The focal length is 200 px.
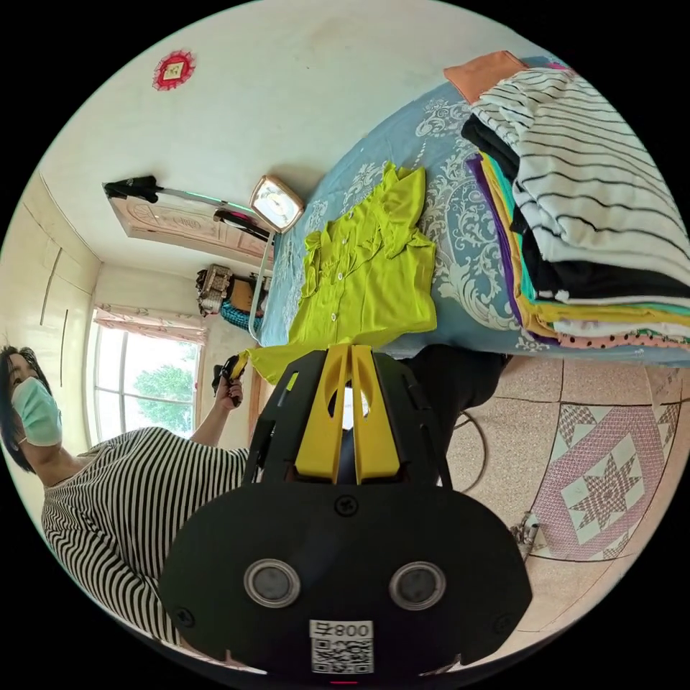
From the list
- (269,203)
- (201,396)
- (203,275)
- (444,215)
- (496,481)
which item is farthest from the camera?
(201,396)

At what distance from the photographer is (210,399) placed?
3.90 m

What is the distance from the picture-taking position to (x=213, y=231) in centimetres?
219.0

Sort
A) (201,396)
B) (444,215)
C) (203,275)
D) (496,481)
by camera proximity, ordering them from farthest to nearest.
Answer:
(201,396), (203,275), (496,481), (444,215)

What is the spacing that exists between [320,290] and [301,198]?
133.4cm

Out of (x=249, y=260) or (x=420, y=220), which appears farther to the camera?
(x=249, y=260)

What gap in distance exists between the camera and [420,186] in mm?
516

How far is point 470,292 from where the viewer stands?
38.8 centimetres

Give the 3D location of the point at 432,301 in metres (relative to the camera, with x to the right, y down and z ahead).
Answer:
(0.202, -0.125, 0.464)

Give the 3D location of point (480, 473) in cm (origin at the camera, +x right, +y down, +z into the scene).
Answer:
(76.1, 69.8, 91.2)

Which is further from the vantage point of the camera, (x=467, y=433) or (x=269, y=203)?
(x=269, y=203)

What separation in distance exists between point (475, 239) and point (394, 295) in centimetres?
27.2

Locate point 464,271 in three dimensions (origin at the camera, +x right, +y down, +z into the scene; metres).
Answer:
(0.266, -0.188, 0.404)

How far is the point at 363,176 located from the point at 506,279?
984mm

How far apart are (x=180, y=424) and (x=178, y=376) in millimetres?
1171

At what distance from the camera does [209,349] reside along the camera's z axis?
3976mm

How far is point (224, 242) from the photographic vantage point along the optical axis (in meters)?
2.60

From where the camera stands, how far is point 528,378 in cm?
79.3

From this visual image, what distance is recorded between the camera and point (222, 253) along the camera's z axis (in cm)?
279.0

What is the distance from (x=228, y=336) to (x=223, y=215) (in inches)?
122.42

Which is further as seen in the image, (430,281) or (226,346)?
(226,346)

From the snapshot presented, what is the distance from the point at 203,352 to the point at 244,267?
2169 mm

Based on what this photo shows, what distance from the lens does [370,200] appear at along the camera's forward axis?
75.9cm
